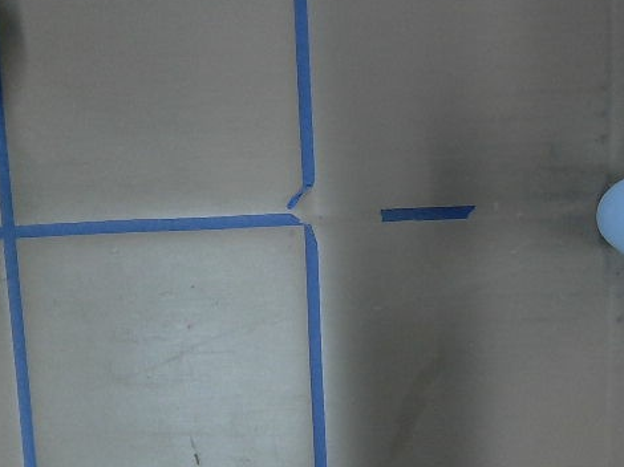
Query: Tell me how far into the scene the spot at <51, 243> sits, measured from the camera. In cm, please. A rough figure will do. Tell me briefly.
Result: The camera sees the spot at <51, 243> at a depth of 50 cm.
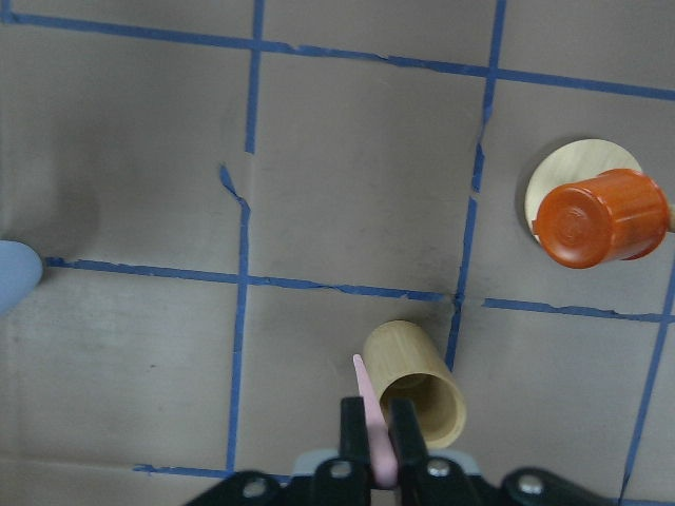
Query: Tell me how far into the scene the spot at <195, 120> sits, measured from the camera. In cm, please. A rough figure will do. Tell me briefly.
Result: The camera sees the spot at <195, 120> at a depth of 49 cm.
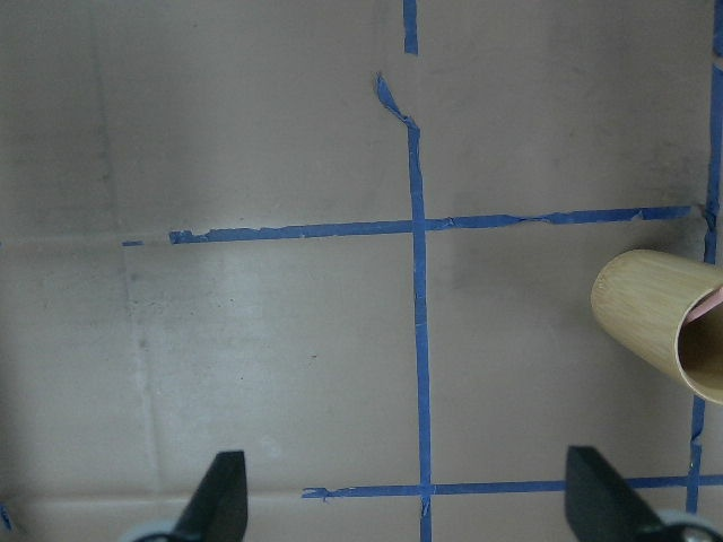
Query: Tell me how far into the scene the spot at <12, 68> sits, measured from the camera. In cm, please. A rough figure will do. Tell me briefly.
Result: The camera sees the spot at <12, 68> at a depth of 42 cm.
